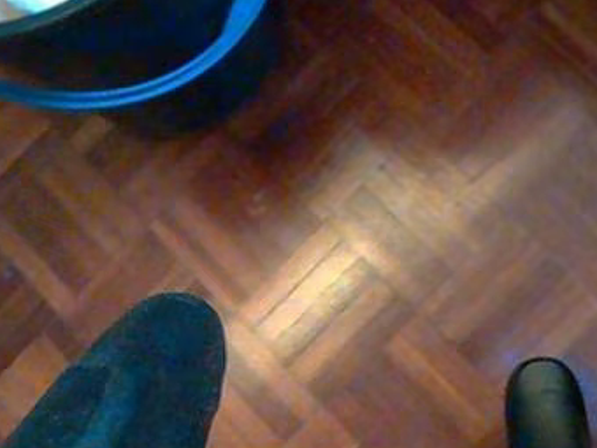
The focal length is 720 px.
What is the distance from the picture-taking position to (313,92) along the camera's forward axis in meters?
0.713

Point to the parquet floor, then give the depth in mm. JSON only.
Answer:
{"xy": [418, 211], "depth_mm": 672}

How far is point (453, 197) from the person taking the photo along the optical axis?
66.7cm

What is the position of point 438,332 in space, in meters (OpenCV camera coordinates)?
(0.128, 0.101, 0.644)

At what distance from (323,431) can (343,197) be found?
0.728 ft

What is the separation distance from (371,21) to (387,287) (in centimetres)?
26.2

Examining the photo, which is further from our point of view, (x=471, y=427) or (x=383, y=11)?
(x=383, y=11)

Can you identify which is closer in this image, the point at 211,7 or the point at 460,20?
the point at 211,7

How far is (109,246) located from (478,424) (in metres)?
0.395

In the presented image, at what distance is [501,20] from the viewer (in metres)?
0.690

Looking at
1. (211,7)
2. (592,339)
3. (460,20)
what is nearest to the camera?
(211,7)

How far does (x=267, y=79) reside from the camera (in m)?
0.727

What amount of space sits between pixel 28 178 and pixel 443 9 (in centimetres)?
44.2

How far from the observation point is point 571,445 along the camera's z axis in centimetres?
55.7

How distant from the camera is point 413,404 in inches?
25.01

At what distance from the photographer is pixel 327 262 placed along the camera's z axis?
2.228ft

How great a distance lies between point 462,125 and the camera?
67.7cm

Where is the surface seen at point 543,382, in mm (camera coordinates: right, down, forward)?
(213, 138, 590)
